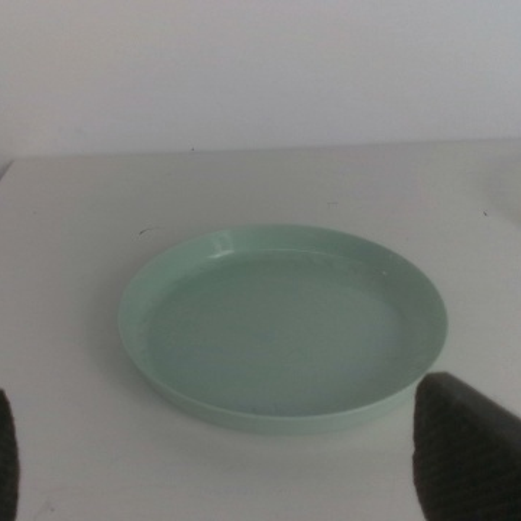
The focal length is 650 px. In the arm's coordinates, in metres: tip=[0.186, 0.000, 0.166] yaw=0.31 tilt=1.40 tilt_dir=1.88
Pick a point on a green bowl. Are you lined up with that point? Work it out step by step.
Green bowl: at (284, 324)
Where the gripper would land, going straight down: below the image
Gap right in the image ≈ 0.048 m
Gap up in the image ≈ 0.238 m
Image right, in the arm's axes = (cos(yaw), sin(yaw)) = (cos(0.31), sin(0.31)) = (0.952, 0.305)
Image up, in the arm's axes = (-sin(yaw), cos(yaw)) = (-0.305, 0.952)
Move = gap right * image right + gap up * image up = 0.048 * (0.952, 0.305) + 0.238 * (-0.305, 0.952) = (-0.027, 0.241) m
Target = tip + move = (0.186, 0.000) + (-0.027, 0.241) = (0.159, 0.241) m
Length of the move = sqrt((-0.027)^2 + 0.241^2) = 0.243 m
Lined up (within 0.02 m)? 0.243 >= 0.02, so no
